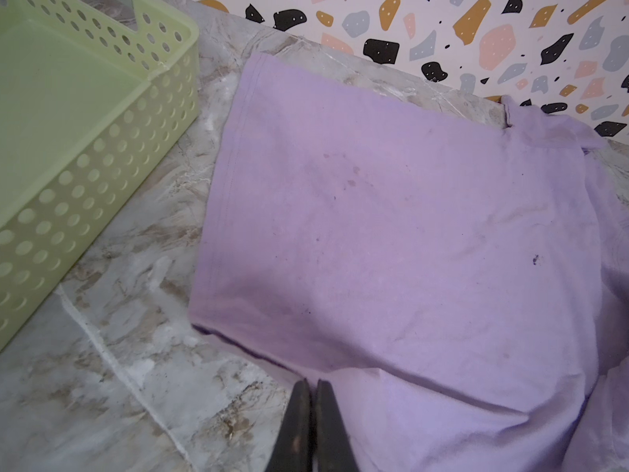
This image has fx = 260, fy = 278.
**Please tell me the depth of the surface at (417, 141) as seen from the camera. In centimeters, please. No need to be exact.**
Roughly 38 centimeters.

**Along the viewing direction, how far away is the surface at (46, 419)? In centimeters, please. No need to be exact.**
The camera is 18 centimeters from the surface at (46, 419).

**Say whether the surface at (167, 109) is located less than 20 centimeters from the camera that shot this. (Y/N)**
N

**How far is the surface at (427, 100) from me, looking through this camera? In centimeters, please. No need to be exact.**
It's about 42 centimeters away.

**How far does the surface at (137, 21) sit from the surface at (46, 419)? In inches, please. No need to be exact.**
12 inches

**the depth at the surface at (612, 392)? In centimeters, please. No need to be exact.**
The surface at (612, 392) sits about 28 centimeters away.

